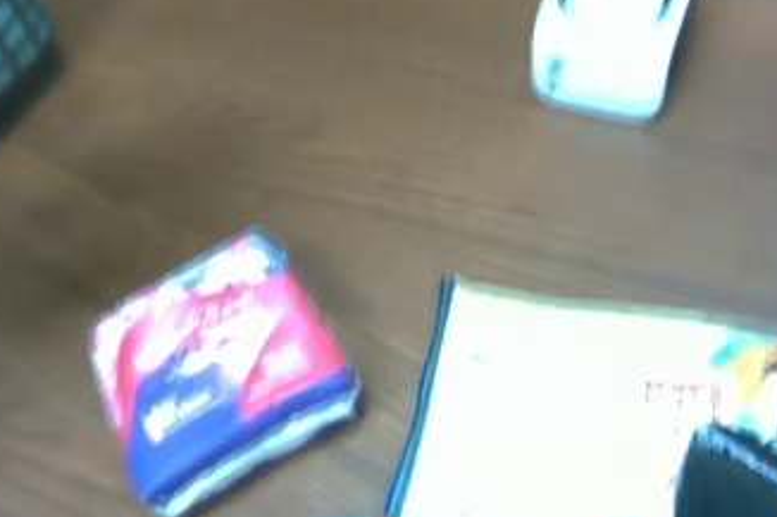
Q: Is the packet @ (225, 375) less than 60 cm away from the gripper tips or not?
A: yes
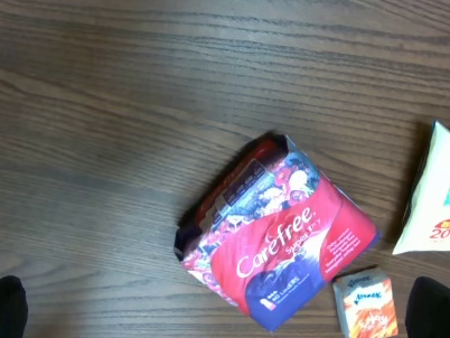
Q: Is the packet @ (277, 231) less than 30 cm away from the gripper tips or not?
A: yes
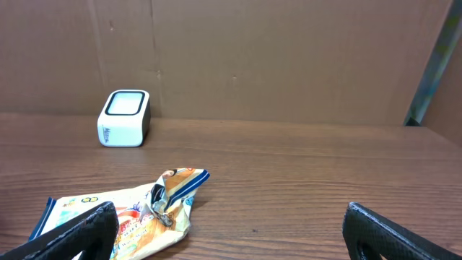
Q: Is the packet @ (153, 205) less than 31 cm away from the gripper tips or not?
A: yes
